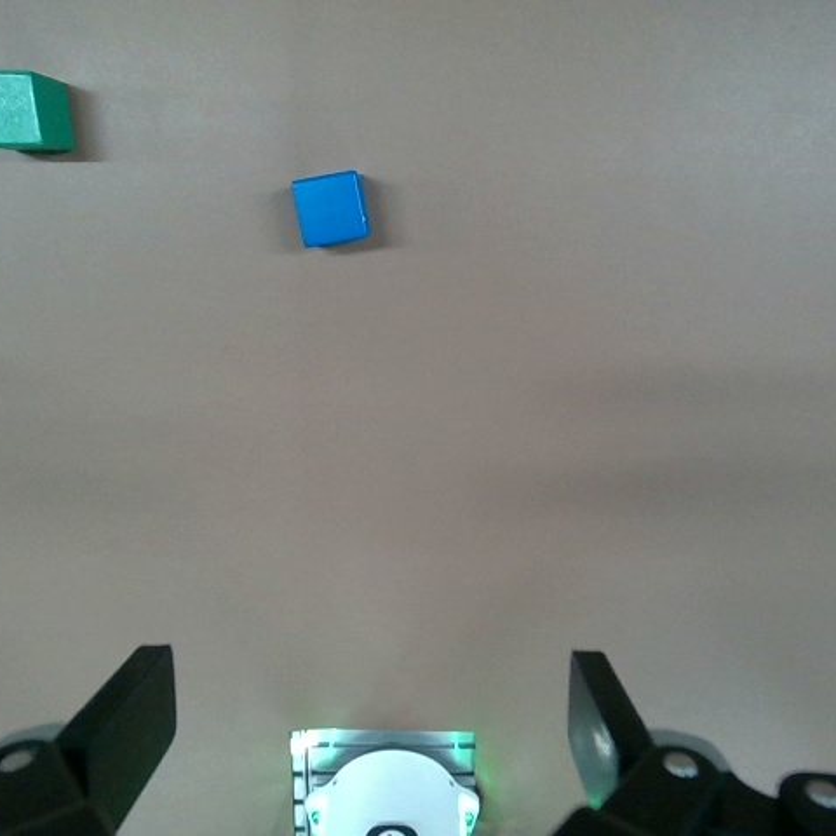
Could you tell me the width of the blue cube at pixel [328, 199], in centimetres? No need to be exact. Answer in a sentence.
To fit around the blue cube at pixel [328, 199], the fingers should spread 5 cm.
